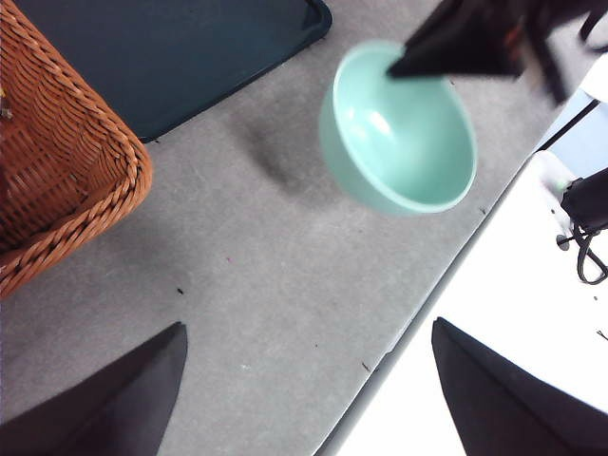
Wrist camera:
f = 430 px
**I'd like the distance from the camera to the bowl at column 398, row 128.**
I'd estimate 36.3cm.

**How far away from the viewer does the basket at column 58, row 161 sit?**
Close to 30.1cm.

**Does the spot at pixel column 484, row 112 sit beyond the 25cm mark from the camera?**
Yes

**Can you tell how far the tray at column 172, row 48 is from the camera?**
The depth is 37.4cm.

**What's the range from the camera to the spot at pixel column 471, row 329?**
Approximately 39.9cm.

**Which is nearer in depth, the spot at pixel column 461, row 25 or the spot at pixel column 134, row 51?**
The spot at pixel column 461, row 25, I think.

